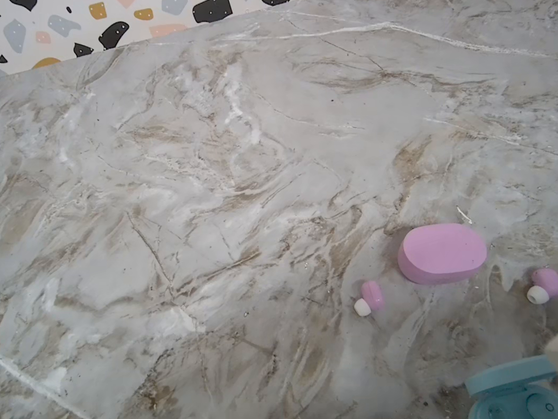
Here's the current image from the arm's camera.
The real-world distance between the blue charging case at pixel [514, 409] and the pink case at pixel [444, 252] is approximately 10.1 cm.
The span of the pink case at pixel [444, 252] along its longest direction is 6.2 cm.
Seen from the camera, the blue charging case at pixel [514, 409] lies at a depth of 21.5 cm.
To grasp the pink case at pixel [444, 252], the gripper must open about 4.3 cm.
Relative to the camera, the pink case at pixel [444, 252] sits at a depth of 26.3 cm.
